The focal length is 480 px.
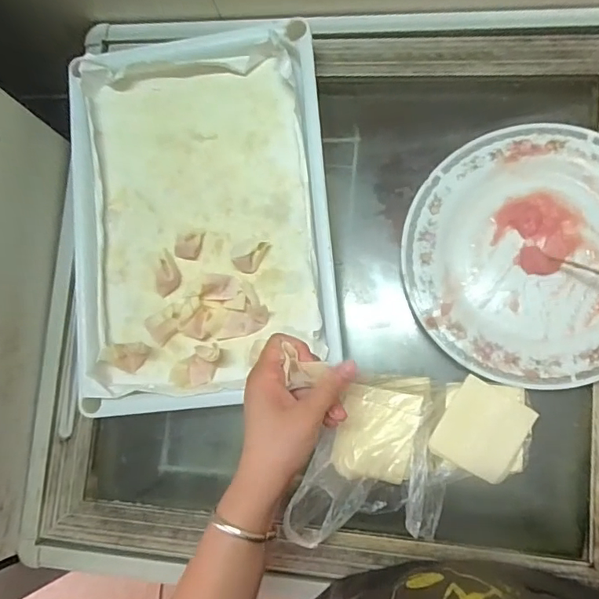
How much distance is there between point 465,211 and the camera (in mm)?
479

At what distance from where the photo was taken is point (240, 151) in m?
0.527

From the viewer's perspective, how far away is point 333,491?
44.2cm

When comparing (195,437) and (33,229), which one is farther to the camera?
(195,437)

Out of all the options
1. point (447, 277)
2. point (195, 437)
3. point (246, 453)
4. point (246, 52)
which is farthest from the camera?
point (195, 437)

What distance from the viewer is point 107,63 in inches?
21.46

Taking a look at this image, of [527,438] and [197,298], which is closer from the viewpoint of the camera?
[527,438]

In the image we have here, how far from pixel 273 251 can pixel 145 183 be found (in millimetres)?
164

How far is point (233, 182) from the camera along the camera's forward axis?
523 mm

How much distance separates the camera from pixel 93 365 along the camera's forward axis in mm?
489

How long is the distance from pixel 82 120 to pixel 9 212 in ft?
0.417

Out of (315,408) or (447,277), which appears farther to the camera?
(447,277)

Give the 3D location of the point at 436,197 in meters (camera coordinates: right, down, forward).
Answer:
(0.137, -0.102, 0.484)

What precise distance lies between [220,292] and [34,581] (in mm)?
383

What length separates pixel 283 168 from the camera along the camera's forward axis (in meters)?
0.513

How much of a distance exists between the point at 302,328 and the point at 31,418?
31.4cm

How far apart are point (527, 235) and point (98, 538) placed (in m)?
0.535

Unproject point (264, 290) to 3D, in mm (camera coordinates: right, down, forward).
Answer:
(-35, -8, 496)

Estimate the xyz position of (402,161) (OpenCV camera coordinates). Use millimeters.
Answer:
(108, -144, 508)

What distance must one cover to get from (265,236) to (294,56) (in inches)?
7.59

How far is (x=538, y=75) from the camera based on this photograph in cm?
50.3

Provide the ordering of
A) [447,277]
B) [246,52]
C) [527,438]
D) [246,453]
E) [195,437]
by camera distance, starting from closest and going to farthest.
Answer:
[246,453] → [527,438] → [447,277] → [246,52] → [195,437]

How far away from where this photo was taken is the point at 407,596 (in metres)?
0.289
